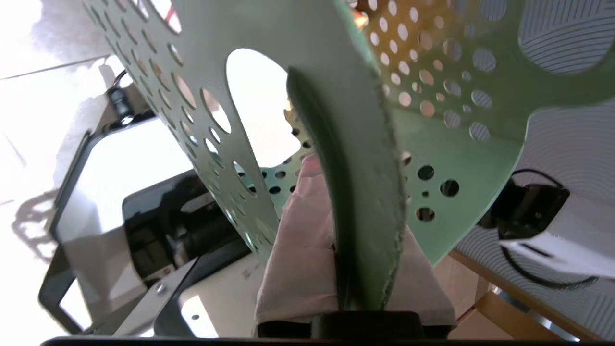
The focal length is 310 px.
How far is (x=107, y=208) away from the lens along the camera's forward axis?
46.3 centimetres

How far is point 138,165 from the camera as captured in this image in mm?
459

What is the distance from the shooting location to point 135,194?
1.557 feet

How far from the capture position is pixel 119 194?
0.463 metres

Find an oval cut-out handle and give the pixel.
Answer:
(259, 100)

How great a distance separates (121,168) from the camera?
44.9 centimetres
